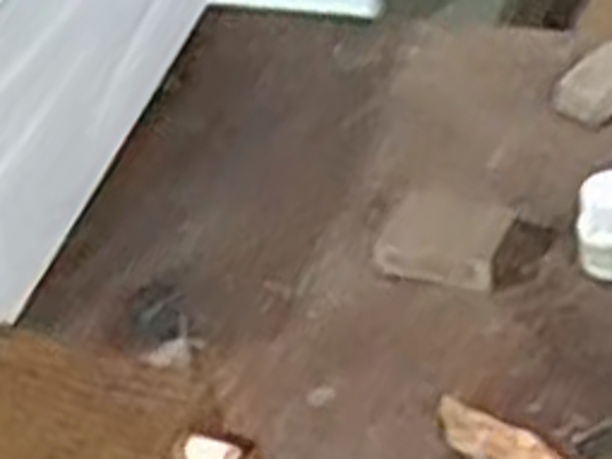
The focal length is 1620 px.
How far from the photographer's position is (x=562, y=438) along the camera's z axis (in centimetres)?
77.7

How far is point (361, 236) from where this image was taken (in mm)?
919

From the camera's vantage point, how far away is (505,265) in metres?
0.87

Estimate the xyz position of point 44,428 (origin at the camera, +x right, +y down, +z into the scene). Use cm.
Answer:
(-6.2, 4.7, 38.7)

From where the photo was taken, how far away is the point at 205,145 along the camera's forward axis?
1.02 meters

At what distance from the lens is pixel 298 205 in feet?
3.12

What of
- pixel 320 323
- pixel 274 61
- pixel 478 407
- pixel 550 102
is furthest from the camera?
pixel 274 61

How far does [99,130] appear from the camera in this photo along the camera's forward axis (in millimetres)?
1016

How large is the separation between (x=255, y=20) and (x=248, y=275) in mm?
305

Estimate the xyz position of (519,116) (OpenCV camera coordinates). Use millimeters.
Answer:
(132, -70, 997)

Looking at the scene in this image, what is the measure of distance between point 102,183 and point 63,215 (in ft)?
0.11

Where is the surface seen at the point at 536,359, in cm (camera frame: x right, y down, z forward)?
(11.8, 6.6, 82.8)

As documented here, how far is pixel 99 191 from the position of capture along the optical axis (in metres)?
1.02

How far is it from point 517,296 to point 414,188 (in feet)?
0.39

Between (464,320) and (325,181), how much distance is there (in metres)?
0.15

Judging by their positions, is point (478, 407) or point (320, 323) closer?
point (478, 407)

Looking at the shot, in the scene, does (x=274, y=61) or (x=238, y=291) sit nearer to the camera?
(x=238, y=291)

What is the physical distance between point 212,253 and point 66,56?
0.560ft

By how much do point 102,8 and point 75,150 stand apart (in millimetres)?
90

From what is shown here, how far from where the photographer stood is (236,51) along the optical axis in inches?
44.48

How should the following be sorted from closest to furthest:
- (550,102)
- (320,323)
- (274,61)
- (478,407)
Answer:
(478,407) < (320,323) < (550,102) < (274,61)

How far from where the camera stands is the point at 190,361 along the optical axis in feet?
2.77
